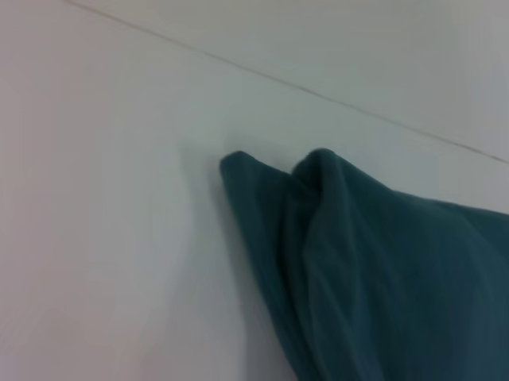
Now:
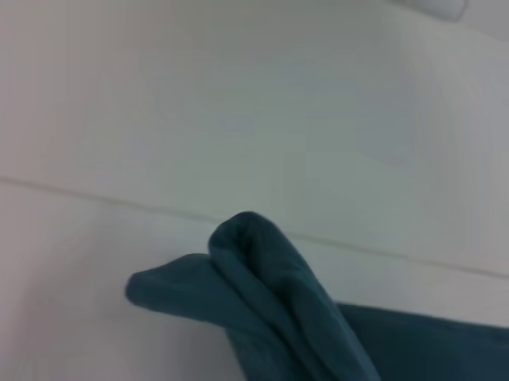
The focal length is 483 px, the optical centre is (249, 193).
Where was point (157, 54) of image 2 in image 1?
out of view
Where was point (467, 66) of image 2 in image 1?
out of view
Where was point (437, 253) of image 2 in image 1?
[427, 129]
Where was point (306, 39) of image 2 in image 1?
out of view
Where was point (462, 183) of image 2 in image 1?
[460, 66]
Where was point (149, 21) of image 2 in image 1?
out of view
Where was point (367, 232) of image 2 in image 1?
[355, 96]
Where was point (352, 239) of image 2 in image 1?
[338, 99]
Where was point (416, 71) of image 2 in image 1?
out of view
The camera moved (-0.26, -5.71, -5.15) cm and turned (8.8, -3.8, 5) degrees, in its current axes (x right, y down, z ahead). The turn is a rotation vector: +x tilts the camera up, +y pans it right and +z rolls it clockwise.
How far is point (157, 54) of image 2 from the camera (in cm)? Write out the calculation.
In image 1: out of view, so can't triangulate
Estimated depth ~ 47.5 cm
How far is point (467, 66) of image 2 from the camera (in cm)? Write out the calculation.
In image 1: out of view, so can't triangulate
Estimated depth ~ 75.1 cm
